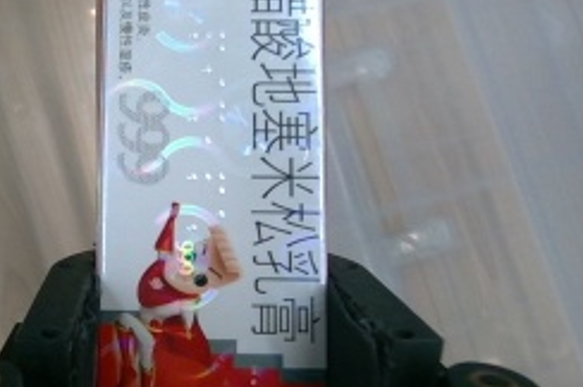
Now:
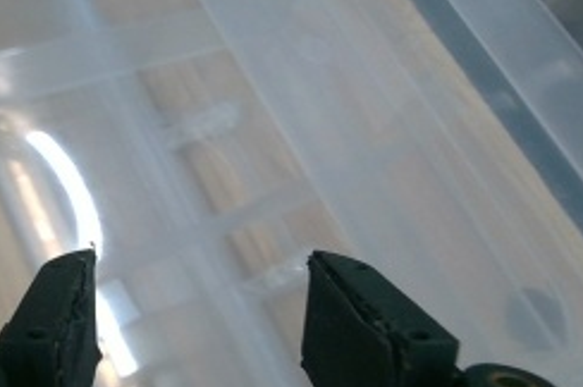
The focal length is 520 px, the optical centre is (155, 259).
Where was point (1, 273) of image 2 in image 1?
hidden
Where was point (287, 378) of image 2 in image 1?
hidden
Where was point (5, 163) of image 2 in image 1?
hidden
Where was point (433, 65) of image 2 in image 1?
out of view
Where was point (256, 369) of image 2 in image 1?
hidden
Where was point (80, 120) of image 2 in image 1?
hidden
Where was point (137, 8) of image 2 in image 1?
out of view
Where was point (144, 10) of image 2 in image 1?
out of view
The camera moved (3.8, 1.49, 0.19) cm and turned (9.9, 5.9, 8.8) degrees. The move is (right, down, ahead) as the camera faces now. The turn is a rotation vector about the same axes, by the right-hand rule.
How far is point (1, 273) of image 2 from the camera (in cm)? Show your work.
Match in image 1: hidden, so can't triangulate
Estimated depth ≈ 28.7 cm
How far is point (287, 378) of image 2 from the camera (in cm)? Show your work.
Match in image 1: hidden, so can't triangulate
Estimated depth ≈ 30.0 cm
